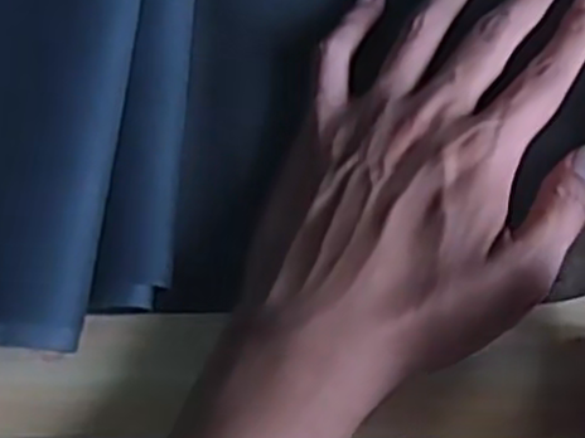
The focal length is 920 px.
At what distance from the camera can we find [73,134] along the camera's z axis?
0.372 m

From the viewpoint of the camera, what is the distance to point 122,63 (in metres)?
0.382

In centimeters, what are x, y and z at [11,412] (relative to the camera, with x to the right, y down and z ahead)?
(-10.8, 7.4, 38.5)

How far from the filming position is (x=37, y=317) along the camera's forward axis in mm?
354

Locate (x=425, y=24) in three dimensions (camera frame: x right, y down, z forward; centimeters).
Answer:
(5.6, -8.1, 37.3)

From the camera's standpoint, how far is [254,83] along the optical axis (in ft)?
1.301

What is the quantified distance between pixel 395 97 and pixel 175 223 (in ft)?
0.330

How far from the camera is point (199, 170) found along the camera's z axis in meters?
0.382

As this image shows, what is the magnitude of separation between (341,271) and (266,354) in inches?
1.52

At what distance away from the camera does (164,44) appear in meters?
0.392

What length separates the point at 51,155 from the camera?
1.213 feet

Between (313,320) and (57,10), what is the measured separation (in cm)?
17.0

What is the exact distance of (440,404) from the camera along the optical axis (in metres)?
0.355

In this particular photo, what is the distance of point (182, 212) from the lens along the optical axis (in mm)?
376

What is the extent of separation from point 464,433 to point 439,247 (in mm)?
78

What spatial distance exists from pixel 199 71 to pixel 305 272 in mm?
112

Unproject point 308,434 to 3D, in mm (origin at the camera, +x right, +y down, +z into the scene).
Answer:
(7, 73, 321)
